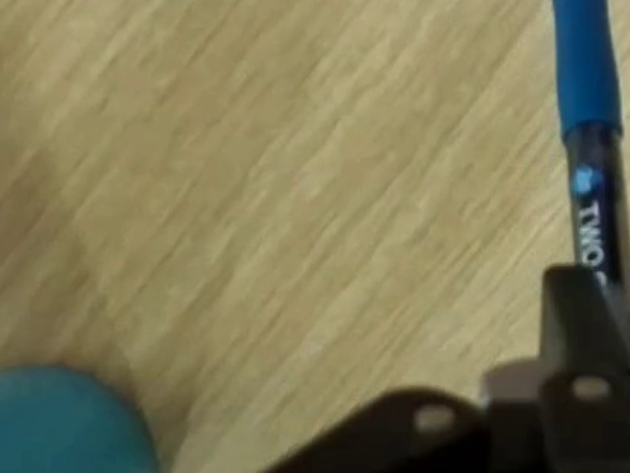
The camera's distance to pixel (114, 237) comes out to twenty-nine centimetres.
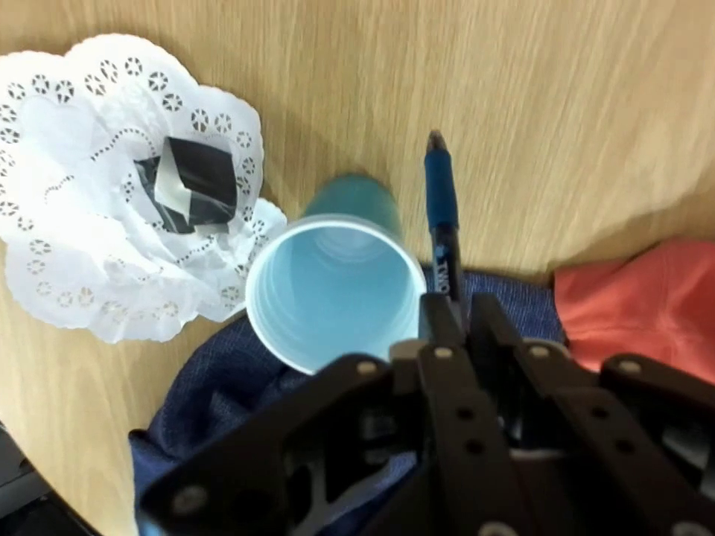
The camera's distance to the doily at pixel (62, 237) comes out to forty centimetres.
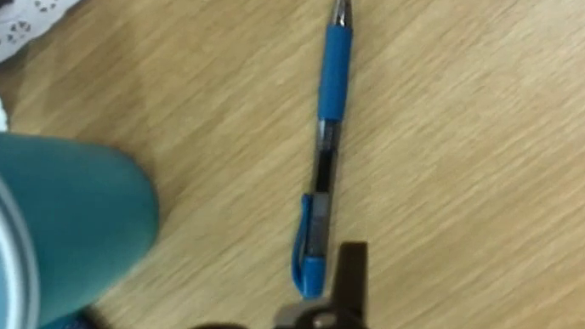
The camera's distance to the pen at pixel (325, 151) comes out to twenty-six centimetres.
